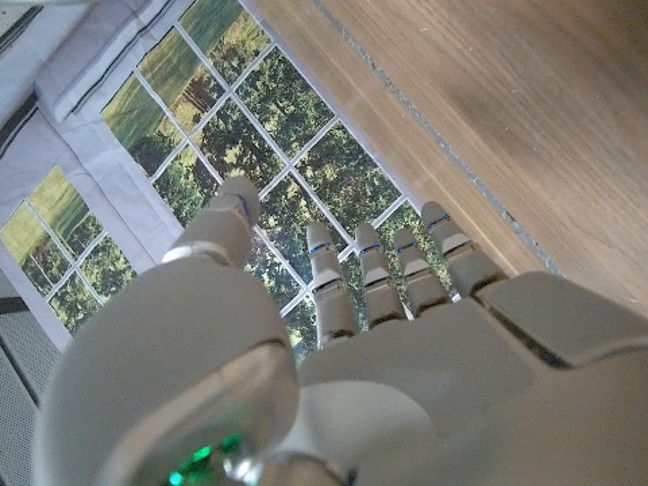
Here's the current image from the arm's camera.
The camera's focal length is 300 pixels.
- Is the camera more than 400 mm away from point (x=435, y=49)? (yes/no)
- No.
- Estimate the real-world distance between point (x=312, y=196) and point (x=126, y=110). A rough figure will do.
- About 475 mm, straight-line.
- Can you tell if point (x=273, y=19) is more than 300 mm away from the camera? (yes/no)
- Yes.
- Would you say point (x=278, y=265) or point (x=469, y=130) is farther from the camera?
- Point (x=278, y=265).
